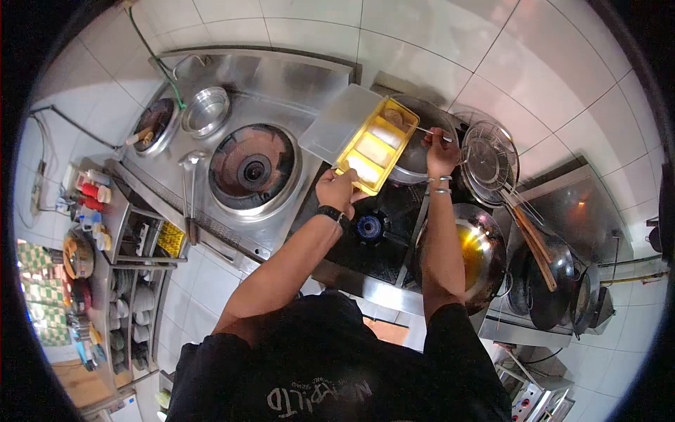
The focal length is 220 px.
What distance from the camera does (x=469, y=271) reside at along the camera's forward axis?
68.3 cm

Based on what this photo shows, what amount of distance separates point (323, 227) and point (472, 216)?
555 mm

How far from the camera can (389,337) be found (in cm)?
127.8

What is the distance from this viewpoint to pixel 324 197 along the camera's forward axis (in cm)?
40.0

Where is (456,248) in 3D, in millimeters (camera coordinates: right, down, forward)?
(236, 76, 415)

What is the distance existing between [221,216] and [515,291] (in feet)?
4.487

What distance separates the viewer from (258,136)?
83.6 cm

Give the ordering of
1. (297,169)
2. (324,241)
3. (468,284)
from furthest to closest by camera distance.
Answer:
(297,169)
(468,284)
(324,241)

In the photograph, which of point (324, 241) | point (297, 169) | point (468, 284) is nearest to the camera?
point (324, 241)

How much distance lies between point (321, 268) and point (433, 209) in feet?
1.345

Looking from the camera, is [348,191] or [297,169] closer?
[348,191]

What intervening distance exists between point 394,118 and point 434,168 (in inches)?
6.89

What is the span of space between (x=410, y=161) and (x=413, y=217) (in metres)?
0.196

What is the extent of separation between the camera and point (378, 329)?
4.361 feet

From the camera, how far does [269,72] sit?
961mm

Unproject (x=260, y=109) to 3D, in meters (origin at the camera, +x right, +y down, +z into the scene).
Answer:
(-0.402, -0.486, 0.889)

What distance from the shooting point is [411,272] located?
69.2 cm

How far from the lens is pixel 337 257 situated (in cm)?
69.7

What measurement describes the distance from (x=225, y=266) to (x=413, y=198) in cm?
133.6

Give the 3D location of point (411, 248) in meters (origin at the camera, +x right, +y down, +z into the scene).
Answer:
(0.227, 0.126, 0.721)

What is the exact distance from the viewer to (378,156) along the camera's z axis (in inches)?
19.93

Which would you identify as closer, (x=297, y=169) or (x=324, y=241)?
(x=324, y=241)
